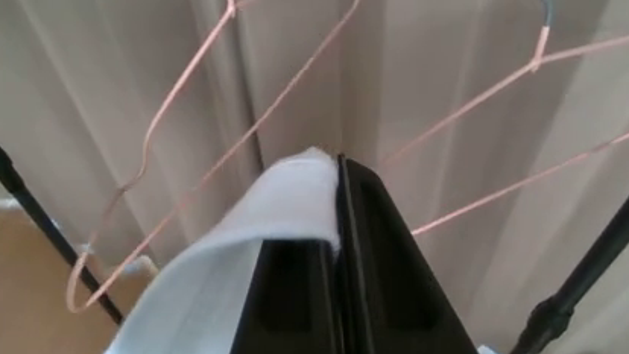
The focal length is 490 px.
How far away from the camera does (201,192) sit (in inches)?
40.36

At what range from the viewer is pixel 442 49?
630 millimetres

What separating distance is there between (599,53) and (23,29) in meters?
0.85

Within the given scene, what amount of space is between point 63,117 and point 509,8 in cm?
84.4

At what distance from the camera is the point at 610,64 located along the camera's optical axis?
575 millimetres

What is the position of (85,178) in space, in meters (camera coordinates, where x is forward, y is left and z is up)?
(1.155, 0.545, -0.004)

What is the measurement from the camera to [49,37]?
803 millimetres

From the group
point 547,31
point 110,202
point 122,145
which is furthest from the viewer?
point 110,202

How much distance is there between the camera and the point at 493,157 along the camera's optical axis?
2.422ft

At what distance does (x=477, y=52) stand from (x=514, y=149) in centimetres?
16.5

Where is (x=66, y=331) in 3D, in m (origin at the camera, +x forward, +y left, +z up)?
(1.407, 0.734, -0.458)

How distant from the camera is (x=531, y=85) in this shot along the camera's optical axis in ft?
2.06

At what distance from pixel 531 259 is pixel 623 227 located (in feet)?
1.97

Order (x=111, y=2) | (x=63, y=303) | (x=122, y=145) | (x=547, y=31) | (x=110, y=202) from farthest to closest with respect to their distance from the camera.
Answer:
(x=63, y=303) → (x=110, y=202) → (x=122, y=145) → (x=111, y=2) → (x=547, y=31)

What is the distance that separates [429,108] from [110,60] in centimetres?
51.0

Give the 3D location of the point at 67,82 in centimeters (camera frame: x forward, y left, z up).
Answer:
(88.0, 44.6, 17.0)

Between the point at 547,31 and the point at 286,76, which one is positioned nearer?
the point at 547,31

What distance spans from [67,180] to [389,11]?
0.94 m

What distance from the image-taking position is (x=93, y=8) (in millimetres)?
727

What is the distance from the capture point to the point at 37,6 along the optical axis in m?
0.76

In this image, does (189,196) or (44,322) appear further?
(44,322)

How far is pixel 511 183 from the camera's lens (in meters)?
0.76

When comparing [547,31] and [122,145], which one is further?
[122,145]
